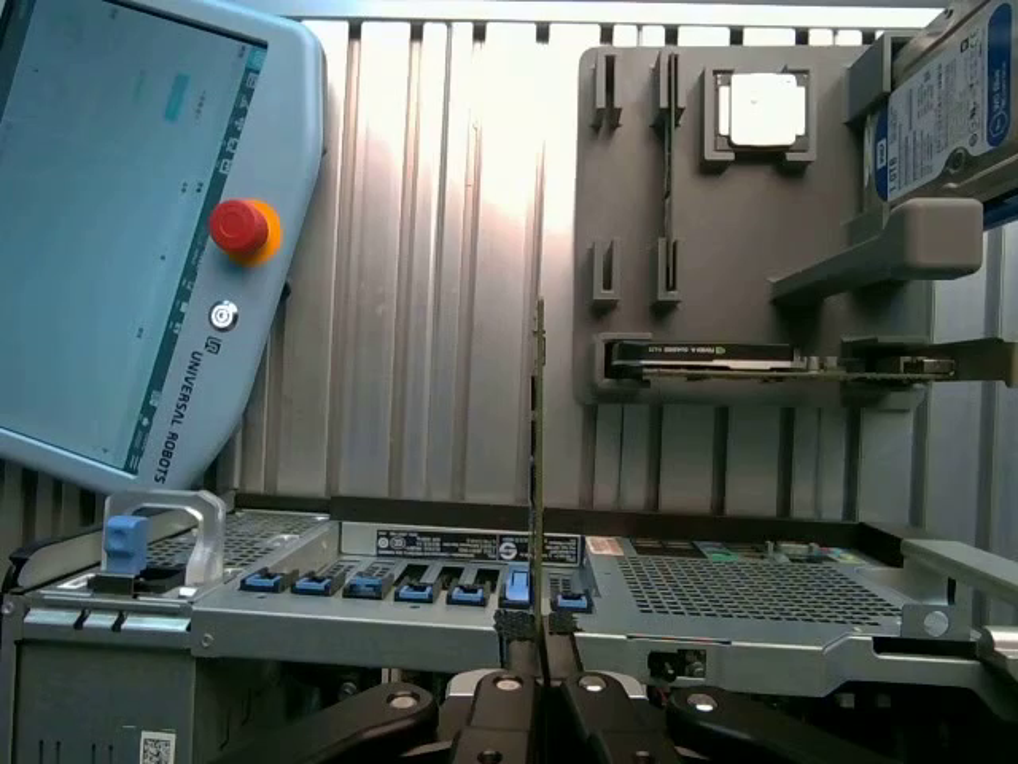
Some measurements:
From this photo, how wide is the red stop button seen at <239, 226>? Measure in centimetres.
3.0 centimetres.
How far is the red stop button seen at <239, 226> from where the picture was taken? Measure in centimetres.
33.6 centimetres.
